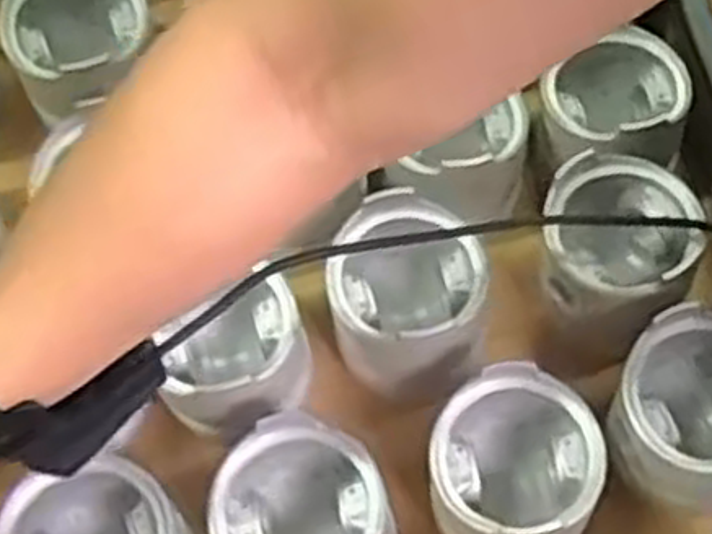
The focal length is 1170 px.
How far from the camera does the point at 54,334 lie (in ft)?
1.40

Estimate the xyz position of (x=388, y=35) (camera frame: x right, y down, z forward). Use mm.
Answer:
(10, -66, 337)

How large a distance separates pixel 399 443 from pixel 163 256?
0.966ft

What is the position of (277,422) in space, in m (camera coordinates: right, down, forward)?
(-0.038, 0.076, 0.576)

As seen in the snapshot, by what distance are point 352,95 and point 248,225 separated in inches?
2.81

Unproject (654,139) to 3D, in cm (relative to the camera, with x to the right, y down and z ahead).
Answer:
(16.4, -7.0, 63.6)

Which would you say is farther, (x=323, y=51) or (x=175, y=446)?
(x=175, y=446)

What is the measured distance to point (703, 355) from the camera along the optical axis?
0.61 meters

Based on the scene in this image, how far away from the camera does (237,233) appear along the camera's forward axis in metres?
0.40

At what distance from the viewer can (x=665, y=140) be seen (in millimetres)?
644

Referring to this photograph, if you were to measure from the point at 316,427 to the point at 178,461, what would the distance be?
115mm

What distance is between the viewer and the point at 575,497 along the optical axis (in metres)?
0.58

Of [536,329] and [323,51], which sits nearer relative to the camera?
[323,51]

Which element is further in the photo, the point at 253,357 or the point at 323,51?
the point at 253,357

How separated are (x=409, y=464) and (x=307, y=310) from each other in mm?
105

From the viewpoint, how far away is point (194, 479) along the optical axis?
655 millimetres

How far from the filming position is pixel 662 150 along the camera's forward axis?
0.65 metres

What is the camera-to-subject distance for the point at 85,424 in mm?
488

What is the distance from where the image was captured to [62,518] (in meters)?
0.61

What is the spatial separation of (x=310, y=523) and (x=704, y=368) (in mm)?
225

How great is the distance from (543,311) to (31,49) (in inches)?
12.99
